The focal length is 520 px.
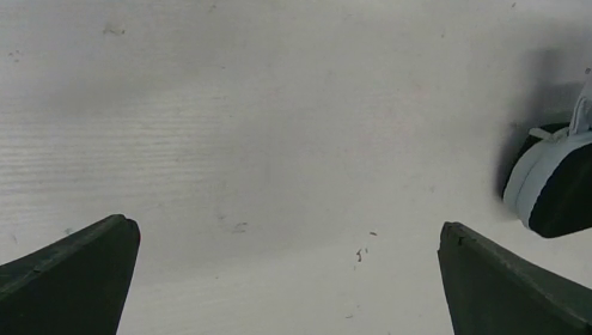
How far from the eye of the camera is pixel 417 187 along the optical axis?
323 mm

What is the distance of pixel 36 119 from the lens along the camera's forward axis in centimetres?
22.9

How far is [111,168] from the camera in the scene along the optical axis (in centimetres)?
24.8

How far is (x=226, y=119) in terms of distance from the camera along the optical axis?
262 mm

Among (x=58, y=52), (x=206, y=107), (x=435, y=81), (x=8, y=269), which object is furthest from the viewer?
(x=435, y=81)

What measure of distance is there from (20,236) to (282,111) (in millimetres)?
140

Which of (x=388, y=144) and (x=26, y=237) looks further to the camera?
(x=388, y=144)

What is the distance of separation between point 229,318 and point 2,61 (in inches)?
6.98

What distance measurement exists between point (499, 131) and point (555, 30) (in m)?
0.072

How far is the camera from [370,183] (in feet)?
1.013

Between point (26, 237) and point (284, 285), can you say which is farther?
point (284, 285)

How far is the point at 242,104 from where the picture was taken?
26.3 cm

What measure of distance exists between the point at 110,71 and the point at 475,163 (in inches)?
8.98

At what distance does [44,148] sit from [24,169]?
0.042 feet

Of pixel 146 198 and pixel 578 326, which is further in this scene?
pixel 146 198

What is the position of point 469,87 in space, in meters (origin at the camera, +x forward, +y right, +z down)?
(0.314, 0.106, -0.048)

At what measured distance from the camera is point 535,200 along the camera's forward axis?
1.025ft

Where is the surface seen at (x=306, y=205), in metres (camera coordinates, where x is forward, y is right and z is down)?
(0.296, 0.006, 0.022)

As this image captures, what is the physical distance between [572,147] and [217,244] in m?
0.212

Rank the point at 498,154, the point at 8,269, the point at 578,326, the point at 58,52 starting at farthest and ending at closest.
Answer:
1. the point at 498,154
2. the point at 58,52
3. the point at 8,269
4. the point at 578,326

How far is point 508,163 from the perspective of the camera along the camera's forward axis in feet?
1.138

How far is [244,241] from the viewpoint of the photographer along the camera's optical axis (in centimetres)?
28.8

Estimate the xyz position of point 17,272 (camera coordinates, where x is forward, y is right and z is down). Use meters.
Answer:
(0.099, -0.053, 0.020)
